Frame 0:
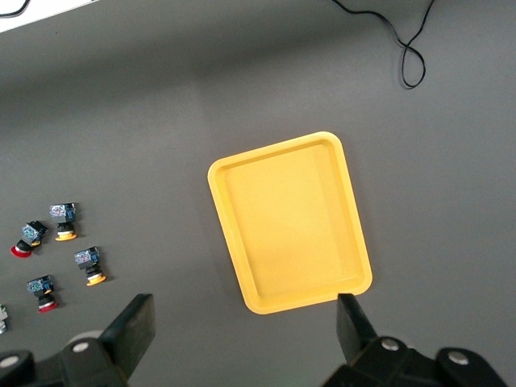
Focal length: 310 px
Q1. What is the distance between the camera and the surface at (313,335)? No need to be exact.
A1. Approx. 27 in

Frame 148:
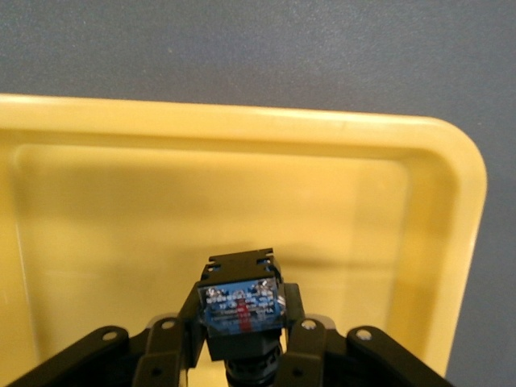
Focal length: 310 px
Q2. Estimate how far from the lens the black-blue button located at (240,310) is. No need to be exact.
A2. Approx. 5 in

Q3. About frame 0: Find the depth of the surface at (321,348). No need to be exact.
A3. Approx. 27 in

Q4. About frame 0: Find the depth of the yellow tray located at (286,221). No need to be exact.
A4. Approx. 25 in

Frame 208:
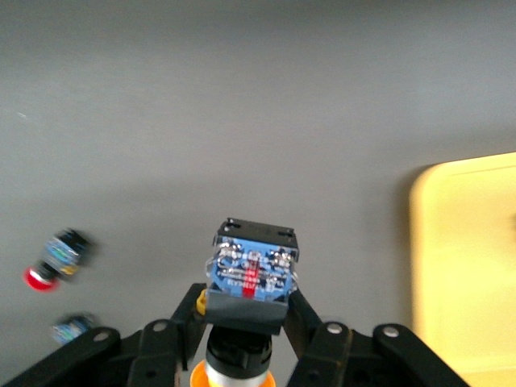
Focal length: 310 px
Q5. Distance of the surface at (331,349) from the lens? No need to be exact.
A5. Approx. 4 in

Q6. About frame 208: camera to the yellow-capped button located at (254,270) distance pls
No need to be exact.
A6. Approx. 5 in

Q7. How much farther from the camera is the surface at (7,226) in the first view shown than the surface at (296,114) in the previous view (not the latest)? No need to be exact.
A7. 23 in

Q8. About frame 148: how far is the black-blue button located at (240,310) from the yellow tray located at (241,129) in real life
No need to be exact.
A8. Approx. 3 in

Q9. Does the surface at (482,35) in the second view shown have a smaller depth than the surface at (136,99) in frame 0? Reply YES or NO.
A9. YES

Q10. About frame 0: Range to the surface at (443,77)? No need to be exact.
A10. Approx. 23 in

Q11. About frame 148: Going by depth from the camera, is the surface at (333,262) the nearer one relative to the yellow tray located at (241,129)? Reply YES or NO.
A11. NO

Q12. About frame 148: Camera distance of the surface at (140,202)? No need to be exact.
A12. Approx. 7 in

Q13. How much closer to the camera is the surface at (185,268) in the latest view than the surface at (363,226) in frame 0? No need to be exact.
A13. 9 in

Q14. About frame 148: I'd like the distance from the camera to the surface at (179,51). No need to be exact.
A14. Approx. 6 in

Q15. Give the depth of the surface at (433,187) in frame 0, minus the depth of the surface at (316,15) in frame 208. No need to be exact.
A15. 11 in

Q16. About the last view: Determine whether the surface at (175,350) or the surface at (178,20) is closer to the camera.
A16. The surface at (175,350)

